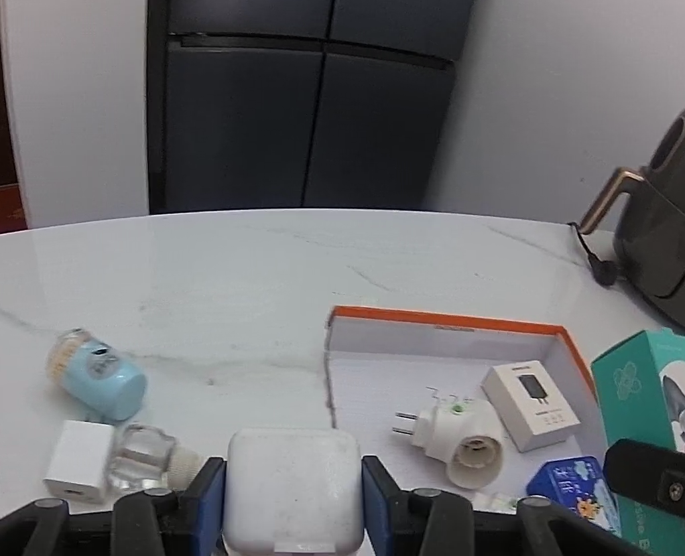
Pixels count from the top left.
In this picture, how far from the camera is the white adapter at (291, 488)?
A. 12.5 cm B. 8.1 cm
A

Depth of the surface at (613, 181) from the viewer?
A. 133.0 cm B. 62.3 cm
B

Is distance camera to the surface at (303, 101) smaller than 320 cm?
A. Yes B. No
A

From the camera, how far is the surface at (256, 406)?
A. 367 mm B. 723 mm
A

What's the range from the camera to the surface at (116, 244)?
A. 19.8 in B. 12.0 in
A

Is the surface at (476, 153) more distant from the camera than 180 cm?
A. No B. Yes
A

